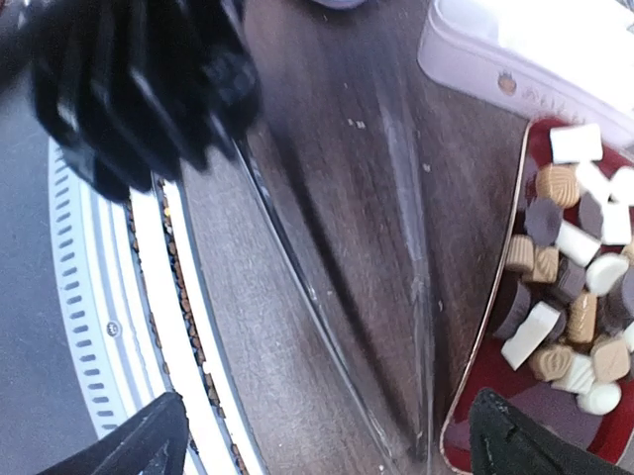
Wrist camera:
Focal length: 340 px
Operator: Looking at this photo, what's the depth of point (117, 346) (cm)? Answer in a sentence.
Robot: The scene depth at point (117, 346) is 19.5cm.
Operator: How far away from the viewer does the red tray seen at (495, 380) sit (cm)? Answer in a sentence.
Robot: The red tray seen at (495, 380) appears at a camera distance of 17.7cm.
Operator: If I'm looking through this camera, how far away is point (470, 266) (cm)? Answer in a sentence.
Robot: From the lens, point (470, 266) is about 19.1cm away.
